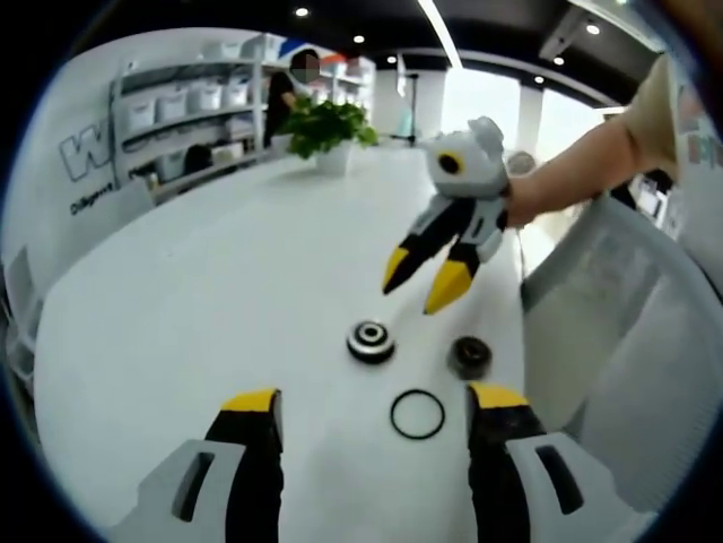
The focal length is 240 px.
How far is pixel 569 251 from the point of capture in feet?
0.774

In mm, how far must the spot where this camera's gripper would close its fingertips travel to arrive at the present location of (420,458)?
82

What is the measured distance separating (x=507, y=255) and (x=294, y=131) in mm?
759

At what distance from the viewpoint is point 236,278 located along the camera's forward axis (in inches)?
11.87

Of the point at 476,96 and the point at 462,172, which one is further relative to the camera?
the point at 476,96

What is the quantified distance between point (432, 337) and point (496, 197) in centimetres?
15.4

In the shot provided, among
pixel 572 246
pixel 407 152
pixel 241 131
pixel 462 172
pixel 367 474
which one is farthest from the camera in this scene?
pixel 241 131

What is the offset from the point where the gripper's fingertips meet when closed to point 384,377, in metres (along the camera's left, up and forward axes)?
(-0.010, -0.026, 0.079)

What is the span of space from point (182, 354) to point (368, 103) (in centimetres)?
492.7

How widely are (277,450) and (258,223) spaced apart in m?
0.469

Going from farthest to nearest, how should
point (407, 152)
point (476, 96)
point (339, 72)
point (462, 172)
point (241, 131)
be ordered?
point (476, 96) > point (339, 72) > point (241, 131) > point (407, 152) > point (462, 172)

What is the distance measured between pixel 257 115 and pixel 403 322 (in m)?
2.511

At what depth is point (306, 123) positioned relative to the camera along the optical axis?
662 millimetres

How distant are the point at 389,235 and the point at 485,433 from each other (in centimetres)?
36.9

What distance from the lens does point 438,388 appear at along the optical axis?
0.607 ft

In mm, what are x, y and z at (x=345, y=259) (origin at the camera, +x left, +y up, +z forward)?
(35, 27, 344)

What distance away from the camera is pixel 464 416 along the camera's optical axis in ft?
0.530

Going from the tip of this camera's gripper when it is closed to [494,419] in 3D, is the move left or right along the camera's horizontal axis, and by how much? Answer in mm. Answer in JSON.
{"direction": "right", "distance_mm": 43}

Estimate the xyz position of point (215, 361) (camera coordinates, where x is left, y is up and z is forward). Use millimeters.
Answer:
(153, -82, 193)

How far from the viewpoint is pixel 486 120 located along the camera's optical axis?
170 millimetres

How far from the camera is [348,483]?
120 millimetres

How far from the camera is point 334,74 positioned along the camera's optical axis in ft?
7.879

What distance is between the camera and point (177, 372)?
173 mm

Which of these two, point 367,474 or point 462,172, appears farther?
point 462,172

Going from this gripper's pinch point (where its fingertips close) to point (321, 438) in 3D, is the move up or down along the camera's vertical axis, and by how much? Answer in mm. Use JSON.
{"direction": "down", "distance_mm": 60}

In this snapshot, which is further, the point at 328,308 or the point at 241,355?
the point at 328,308

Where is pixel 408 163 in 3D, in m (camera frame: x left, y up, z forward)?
(-0.190, 0.562, 1.070)
